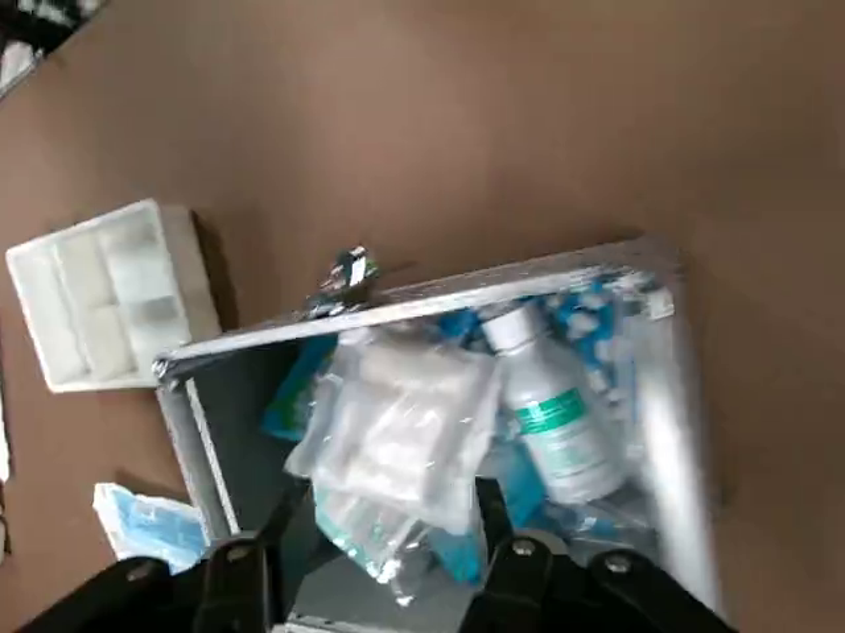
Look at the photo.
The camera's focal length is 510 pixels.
Should you shift left or right to be lined up with the disinfectant located at (556, 422)?
Answer:
Right.
Forward distance along the tool axis, fingertips to the disinfectant located at (556, 422)?
Answer:
8.6 centimetres.
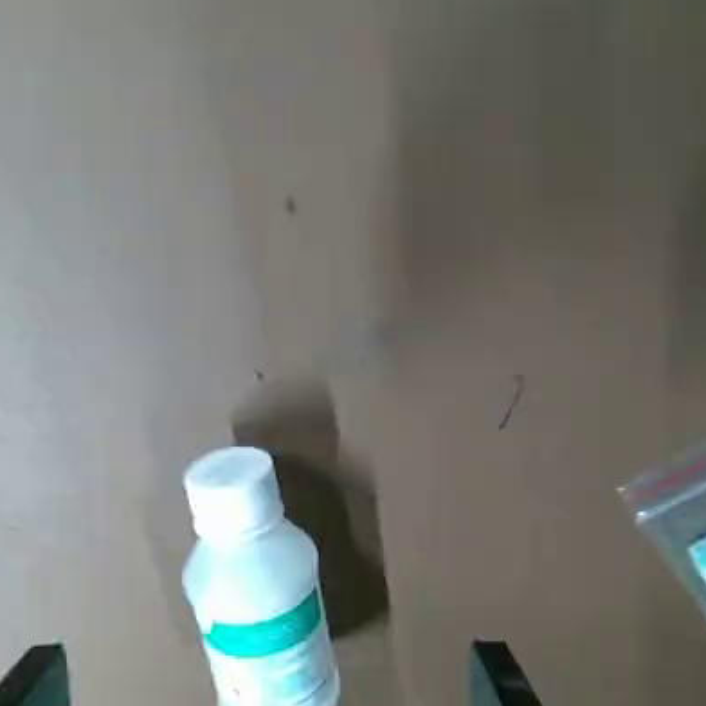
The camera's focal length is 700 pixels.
Should you shift left or right to be lined up with the disinfectant located at (253, 598)?
Answer:
Left.
Forward distance along the tool axis, fingertips to the disinfectant located at (253, 598)?
Answer:
6.6 centimetres.
